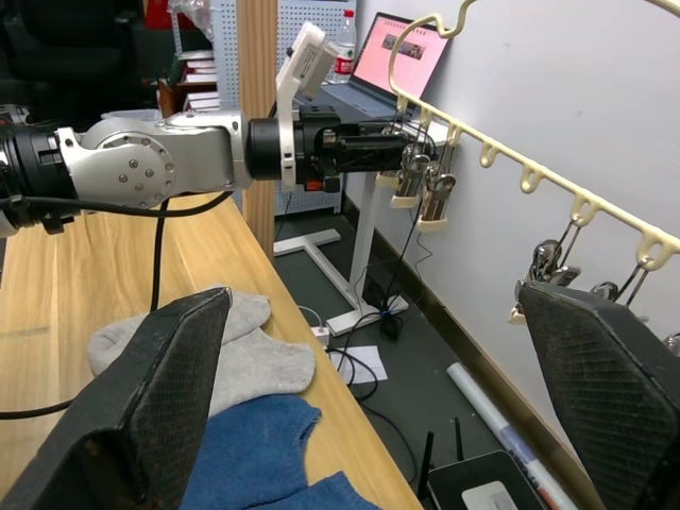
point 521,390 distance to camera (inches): 42.8
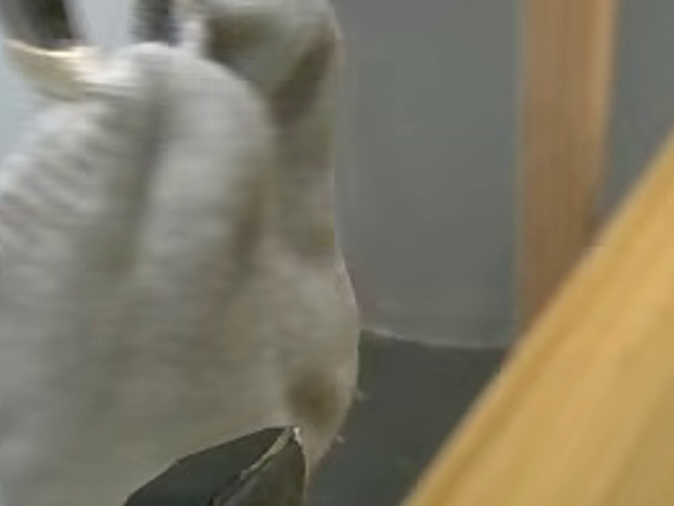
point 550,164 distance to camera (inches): 20.8
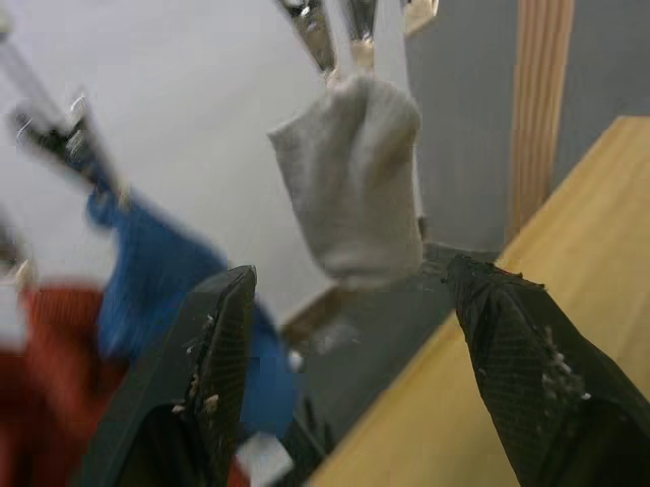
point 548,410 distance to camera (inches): 2.5
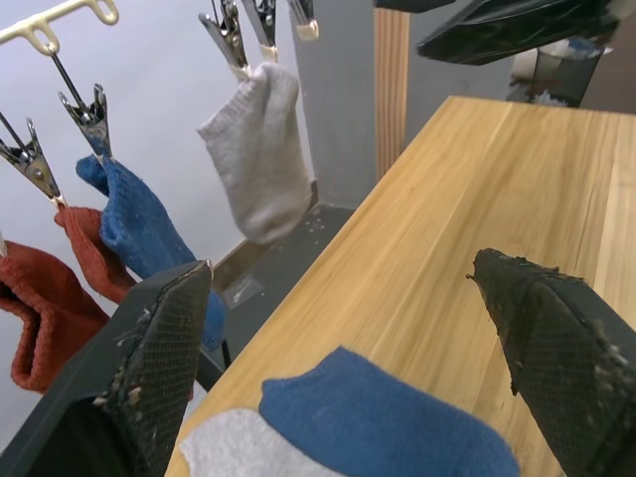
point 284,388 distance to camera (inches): 11.7
